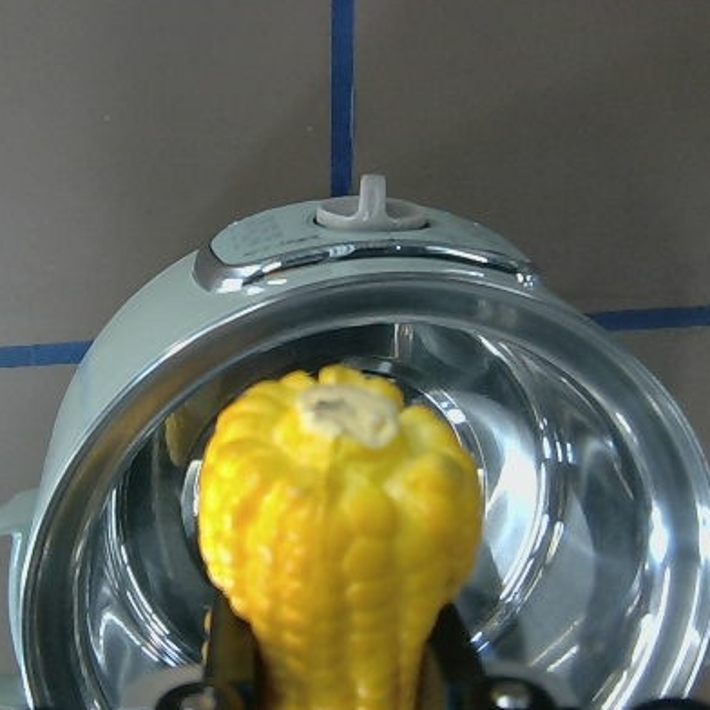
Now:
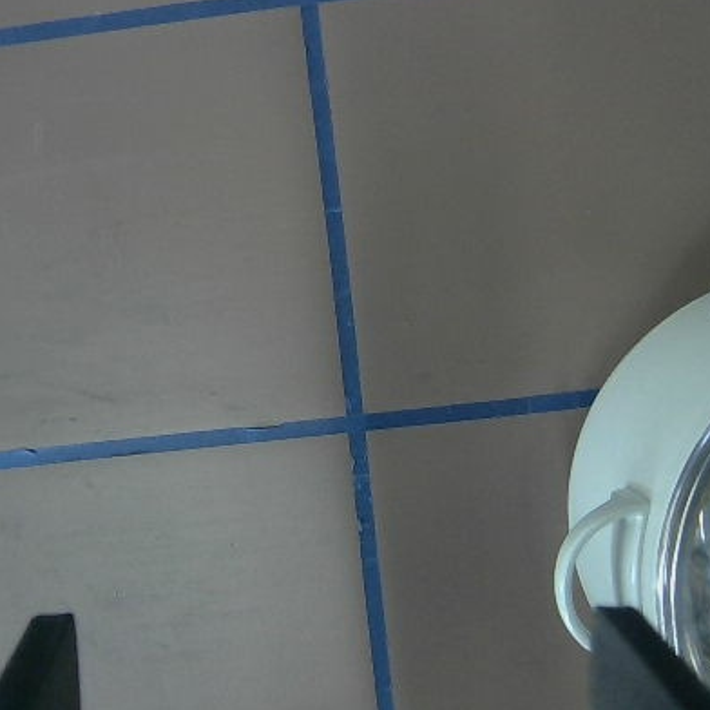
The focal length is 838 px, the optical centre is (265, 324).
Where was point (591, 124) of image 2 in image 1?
[111, 1]
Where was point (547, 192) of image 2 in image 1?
[54, 88]
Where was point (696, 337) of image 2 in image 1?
[158, 300]
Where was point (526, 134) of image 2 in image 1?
[24, 6]
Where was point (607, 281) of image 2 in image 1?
[129, 210]
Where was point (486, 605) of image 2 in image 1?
out of view
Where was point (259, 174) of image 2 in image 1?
out of view
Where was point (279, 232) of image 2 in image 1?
out of view
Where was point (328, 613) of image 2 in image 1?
out of view
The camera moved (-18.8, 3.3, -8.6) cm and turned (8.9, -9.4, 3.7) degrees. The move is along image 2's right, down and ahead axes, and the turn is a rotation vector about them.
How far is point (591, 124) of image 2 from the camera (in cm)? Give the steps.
Match in image 1: (111, 1)
Lens distortion: small
With the camera's turn undone = (111, 1) rotated by (-8.9, 9.4, -3.7) degrees = (239, 153)
Disparity in x = 239 - 591 = -352 px
Pixels from centre = 239 - 265 = -26 px
Depth = (focal length * move right - pixels from centre * move ahead) / disparity = (838 * (-18.8) - (-26) * (-8.6)) / (-352) = (-15754.4 - 223.6) / (-352) = -15978 / (-352) = 45.4 cm
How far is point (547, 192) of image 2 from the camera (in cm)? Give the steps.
Match in image 1: (54, 88)
Lens distortion: small
With the camera's turn undone = (54, 88) rotated by (-8.9, 9.4, -3.7) degrees = (190, 237)
Disparity in x = 190 - 547 = -357 px
Pixels from centre = 190 - 265 = -75 px
Depth = (focal length * move right - pixels from centre * move ahead) / disparity = (838 * (-18.8) - (-75) * (-8.6)) / (-357) = (-15754.4 - 645) / (-357) = -16399.4 / (-357) = 45.9 cm
